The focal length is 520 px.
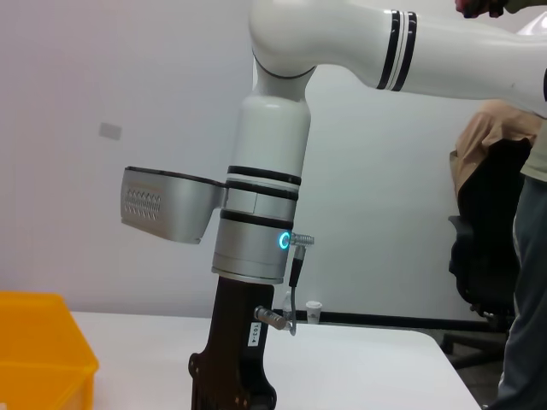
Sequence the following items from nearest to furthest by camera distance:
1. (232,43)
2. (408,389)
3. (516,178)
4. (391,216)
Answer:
(408,389), (232,43), (516,178), (391,216)

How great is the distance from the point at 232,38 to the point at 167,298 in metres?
0.39

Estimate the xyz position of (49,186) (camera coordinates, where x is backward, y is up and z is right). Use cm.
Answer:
(-75.7, 3.0, -31.4)

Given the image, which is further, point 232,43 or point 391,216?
point 391,216

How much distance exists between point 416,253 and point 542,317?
52.02 inches

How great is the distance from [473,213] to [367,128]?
656 millimetres

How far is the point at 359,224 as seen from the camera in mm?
2708

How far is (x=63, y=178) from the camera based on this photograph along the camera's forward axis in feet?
2.48

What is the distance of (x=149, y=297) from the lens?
780 mm

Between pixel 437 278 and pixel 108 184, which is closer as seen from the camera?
pixel 108 184

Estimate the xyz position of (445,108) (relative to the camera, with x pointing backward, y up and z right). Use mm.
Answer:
(-2573, 489, 874)

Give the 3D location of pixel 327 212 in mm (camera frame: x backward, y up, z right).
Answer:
(-2699, -25, 313)

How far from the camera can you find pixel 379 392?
543mm

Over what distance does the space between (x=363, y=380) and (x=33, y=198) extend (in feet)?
1.71

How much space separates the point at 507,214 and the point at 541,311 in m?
0.95

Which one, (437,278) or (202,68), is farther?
(437,278)

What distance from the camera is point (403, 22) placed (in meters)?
0.36

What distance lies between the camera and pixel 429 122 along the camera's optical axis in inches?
101.80

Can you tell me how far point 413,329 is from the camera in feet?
9.43

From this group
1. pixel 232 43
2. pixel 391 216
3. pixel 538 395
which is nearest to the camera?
pixel 232 43

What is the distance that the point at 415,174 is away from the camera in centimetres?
263.8

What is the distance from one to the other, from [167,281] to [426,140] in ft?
6.89

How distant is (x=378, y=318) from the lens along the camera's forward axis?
286.7cm
